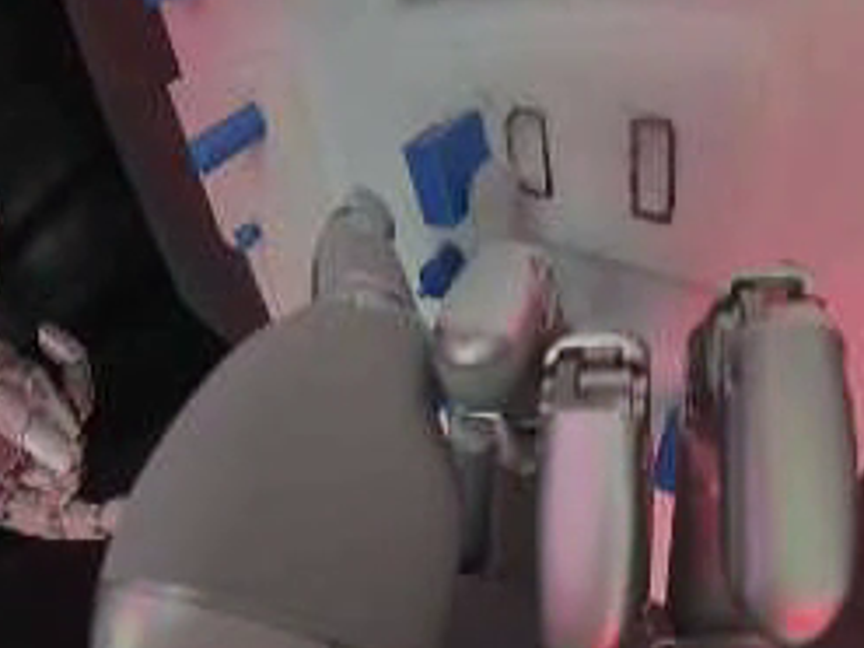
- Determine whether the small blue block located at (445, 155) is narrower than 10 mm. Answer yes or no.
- no
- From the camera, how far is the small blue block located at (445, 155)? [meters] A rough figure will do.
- 0.14 m
